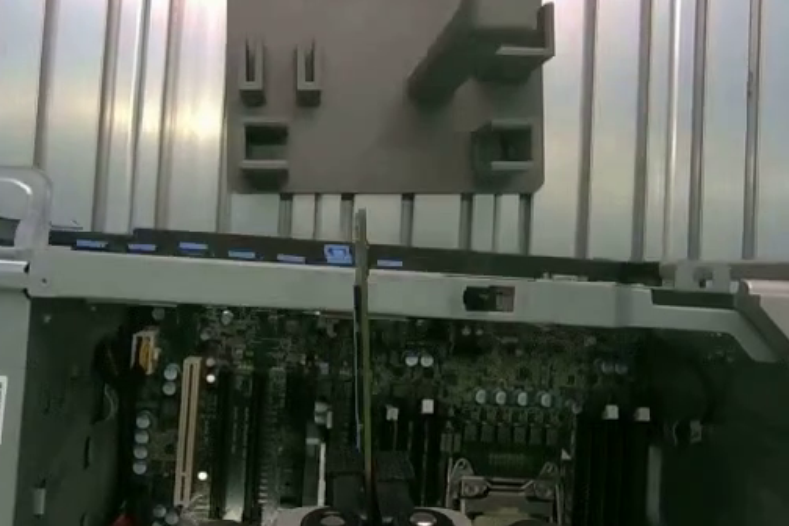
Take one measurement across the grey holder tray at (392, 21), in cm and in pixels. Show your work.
Physical size ≈ 20.1 cm
Opposite edges: (228, 27), (552, 23)
Size in the image = √((552 - 228)² + (27 - 23)²) = 324 px
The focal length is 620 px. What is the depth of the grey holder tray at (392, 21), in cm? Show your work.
Depth = focal length · physical size / size in the image = 620 · 20.1 / 324 = 38.5 cm
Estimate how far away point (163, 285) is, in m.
0.228
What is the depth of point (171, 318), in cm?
37.7
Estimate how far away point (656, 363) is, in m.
0.385
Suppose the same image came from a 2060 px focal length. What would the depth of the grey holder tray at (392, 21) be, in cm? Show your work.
Depth = focal length · physical size / size in the image = 2060 · 20.1 / 324 = 127.8 cm
